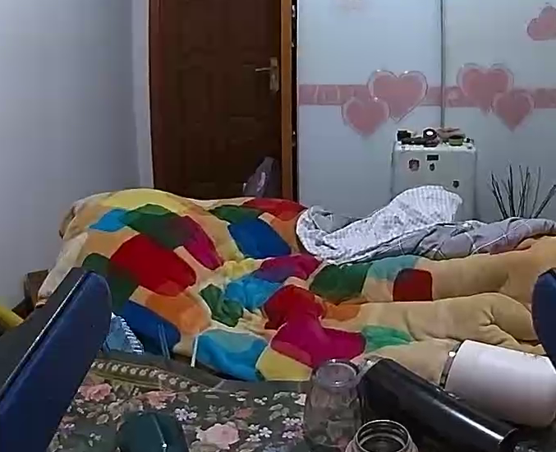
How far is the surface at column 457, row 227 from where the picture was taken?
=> Approximately 111.1 centimeters.
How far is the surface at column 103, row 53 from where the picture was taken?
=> Approximately 256.0 centimeters.
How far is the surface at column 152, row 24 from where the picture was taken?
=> Approximately 291.7 centimeters.
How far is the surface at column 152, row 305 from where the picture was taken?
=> Approximately 91.9 centimeters.
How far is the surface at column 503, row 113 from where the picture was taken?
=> Approximately 225.1 centimeters.
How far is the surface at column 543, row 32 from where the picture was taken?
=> Approximately 210.9 centimeters.
